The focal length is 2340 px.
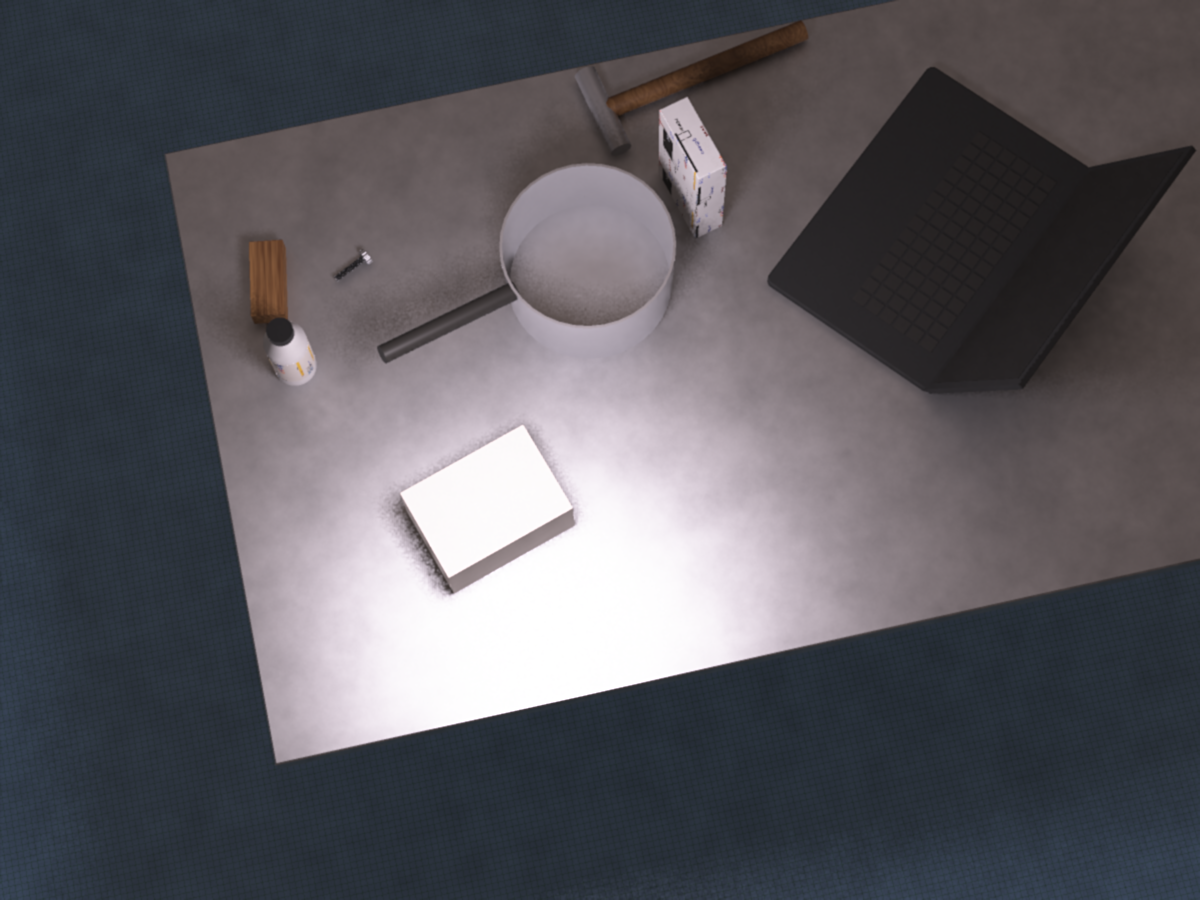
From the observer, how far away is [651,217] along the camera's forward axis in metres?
2.731

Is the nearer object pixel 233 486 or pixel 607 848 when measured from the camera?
pixel 233 486

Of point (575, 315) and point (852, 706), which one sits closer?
point (575, 315)

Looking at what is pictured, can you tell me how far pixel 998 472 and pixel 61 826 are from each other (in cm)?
151.6

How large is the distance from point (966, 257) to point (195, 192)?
0.918m

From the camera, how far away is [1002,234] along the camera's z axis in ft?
9.029

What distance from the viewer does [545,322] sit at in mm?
2638

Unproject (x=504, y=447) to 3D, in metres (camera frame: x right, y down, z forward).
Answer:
(-0.107, -0.003, 2.618)

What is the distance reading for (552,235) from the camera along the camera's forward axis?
2771 mm

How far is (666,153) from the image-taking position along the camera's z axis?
269.8 cm

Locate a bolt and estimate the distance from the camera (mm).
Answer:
(354,264), 2756 mm

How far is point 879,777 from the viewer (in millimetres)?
3389

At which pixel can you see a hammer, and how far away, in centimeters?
[675, 81], 280.1 centimeters

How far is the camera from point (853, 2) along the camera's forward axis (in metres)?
3.737

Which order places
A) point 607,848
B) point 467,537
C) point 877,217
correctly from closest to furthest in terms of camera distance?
point 467,537
point 877,217
point 607,848

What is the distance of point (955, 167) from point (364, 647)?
895 mm

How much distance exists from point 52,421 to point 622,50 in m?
1.063

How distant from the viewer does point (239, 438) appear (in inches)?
106.76

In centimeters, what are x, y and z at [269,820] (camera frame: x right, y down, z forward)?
(-47.8, 53.6, 338.8)
